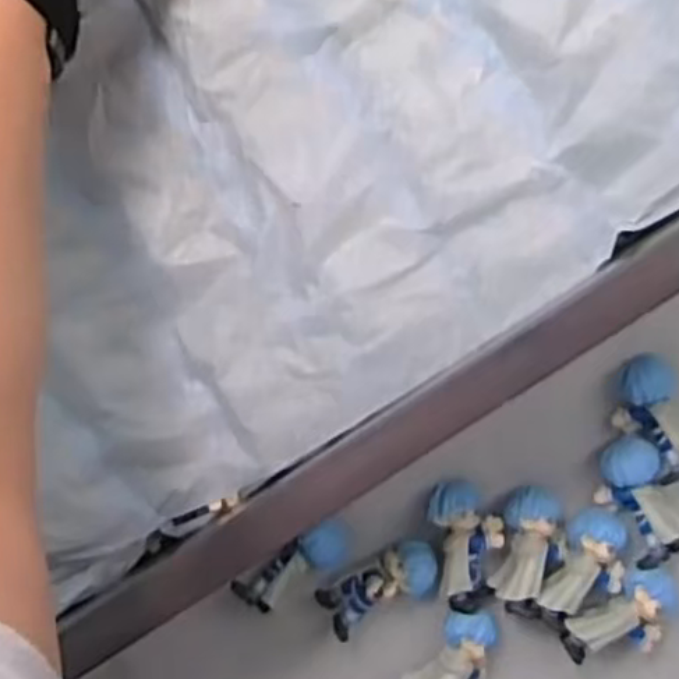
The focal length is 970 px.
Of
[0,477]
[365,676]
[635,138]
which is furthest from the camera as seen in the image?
[365,676]

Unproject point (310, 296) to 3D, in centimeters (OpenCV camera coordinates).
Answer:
(-1.3, -1.9, 43.6)

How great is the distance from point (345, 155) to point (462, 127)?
53mm

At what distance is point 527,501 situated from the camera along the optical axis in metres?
0.48

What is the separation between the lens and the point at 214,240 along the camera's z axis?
446 millimetres

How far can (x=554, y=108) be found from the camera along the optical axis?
0.42m

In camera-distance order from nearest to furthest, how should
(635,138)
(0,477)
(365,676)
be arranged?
(0,477) → (635,138) → (365,676)

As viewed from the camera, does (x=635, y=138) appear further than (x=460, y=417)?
Yes

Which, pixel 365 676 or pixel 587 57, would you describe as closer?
pixel 587 57

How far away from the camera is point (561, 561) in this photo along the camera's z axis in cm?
47.6

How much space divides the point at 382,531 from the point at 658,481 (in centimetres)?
14.1

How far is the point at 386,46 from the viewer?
0.44 meters

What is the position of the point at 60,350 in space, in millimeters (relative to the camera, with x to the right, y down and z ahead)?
(-131, 5, 458)

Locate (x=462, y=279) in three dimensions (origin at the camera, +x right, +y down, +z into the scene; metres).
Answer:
(0.055, -0.027, 0.429)

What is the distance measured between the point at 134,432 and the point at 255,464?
65mm

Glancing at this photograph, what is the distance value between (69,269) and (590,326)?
0.775 feet

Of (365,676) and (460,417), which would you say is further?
(365,676)

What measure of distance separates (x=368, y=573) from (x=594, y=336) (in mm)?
186

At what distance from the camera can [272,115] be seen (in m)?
0.44

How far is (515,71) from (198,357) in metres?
0.19

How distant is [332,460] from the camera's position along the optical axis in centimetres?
38.6

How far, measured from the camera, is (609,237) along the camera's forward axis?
0.43 meters

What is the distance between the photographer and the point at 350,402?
0.43 metres
